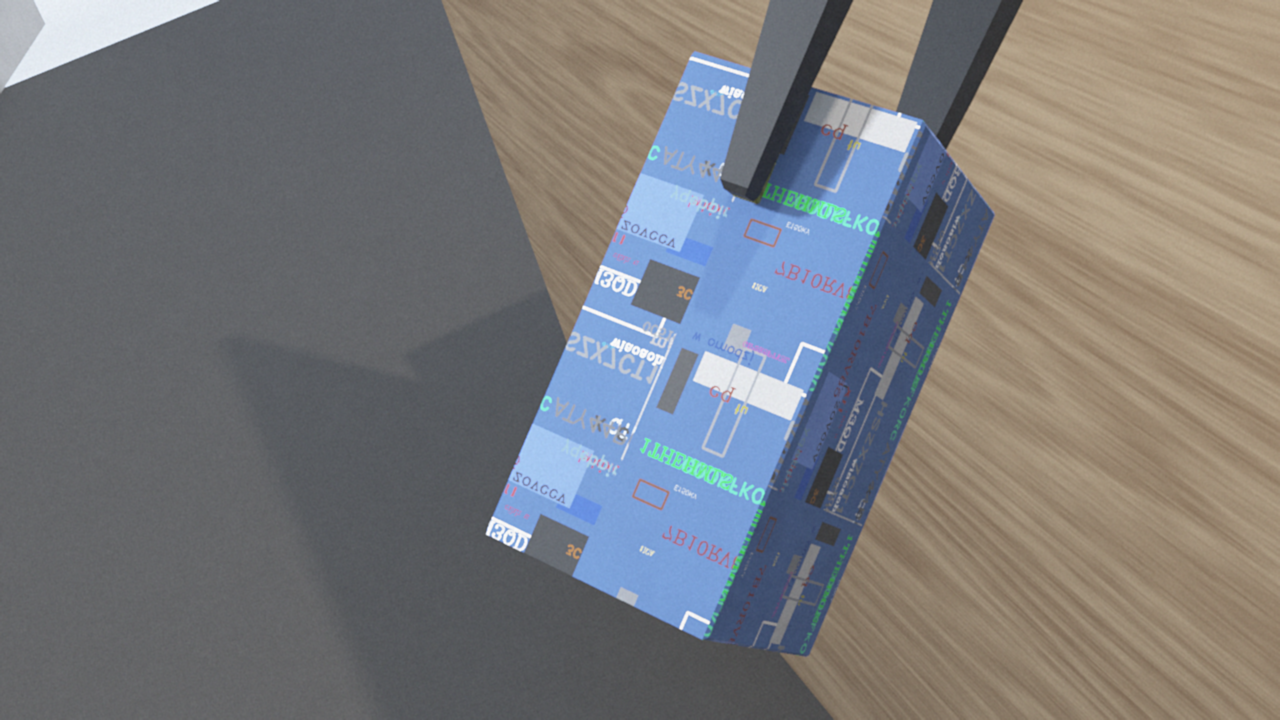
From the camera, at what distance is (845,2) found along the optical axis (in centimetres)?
37.3

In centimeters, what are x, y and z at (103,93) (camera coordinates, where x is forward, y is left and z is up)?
(443.7, 140.3, 69.7)

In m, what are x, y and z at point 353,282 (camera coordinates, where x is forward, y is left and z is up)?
(3.011, 0.508, 0.138)

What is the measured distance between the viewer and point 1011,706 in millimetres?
1206

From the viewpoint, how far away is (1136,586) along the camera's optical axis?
91.7 centimetres

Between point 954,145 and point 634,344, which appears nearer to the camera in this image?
point 634,344

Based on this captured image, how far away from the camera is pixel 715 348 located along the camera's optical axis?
38.1 centimetres

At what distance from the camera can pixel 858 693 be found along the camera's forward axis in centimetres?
161.7

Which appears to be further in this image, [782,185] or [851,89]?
[851,89]

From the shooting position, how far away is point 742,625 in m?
0.383

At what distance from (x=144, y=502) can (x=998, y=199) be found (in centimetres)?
196.3

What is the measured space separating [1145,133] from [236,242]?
9.196 feet

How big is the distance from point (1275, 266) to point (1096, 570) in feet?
1.094

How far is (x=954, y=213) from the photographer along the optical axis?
408mm

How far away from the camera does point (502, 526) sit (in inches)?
15.50

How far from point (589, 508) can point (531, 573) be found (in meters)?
1.767

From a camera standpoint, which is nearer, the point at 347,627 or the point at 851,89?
the point at 851,89

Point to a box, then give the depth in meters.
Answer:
(746, 366), 0.377 meters
